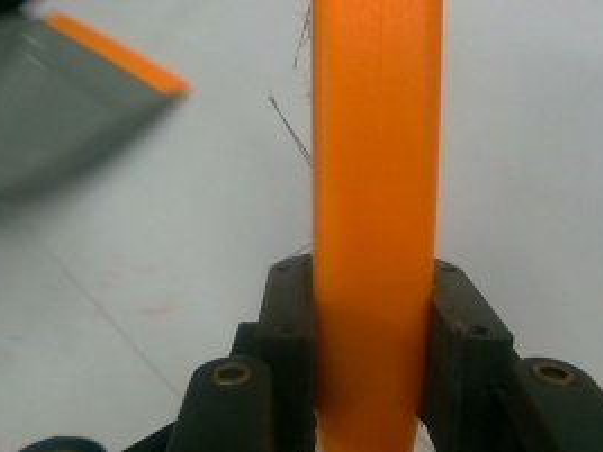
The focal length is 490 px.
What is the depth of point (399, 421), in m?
0.092
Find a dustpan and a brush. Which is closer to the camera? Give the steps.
Dustpan: at (12, 106), depth ≈ 33.7 cm
Brush: at (376, 169), depth ≈ 8.3 cm
Comparison: 8.3 < 33.7
Closer to the camera: brush
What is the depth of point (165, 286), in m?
0.240
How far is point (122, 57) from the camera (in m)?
0.320
